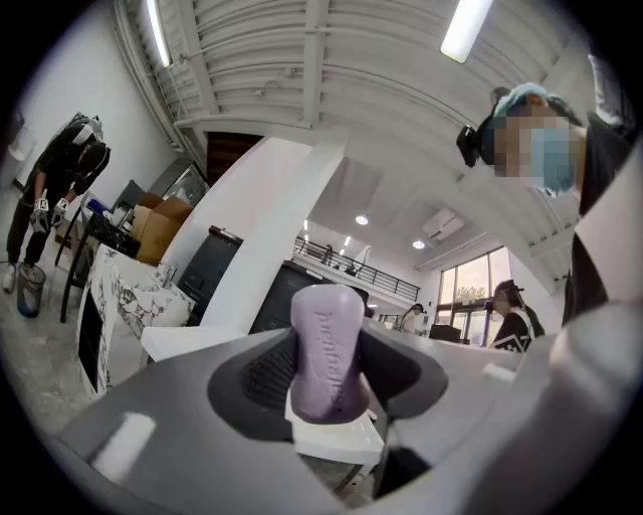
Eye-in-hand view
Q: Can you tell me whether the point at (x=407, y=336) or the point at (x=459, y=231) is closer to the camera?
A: The point at (x=407, y=336).
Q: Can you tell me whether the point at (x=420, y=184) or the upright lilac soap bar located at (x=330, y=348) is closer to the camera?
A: The upright lilac soap bar located at (x=330, y=348).
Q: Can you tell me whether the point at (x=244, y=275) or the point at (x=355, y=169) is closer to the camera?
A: The point at (x=244, y=275).
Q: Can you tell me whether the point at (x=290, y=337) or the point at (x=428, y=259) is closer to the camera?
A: The point at (x=290, y=337).
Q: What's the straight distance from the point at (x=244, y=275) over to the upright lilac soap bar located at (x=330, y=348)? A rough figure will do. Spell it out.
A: Eighty-three centimetres.
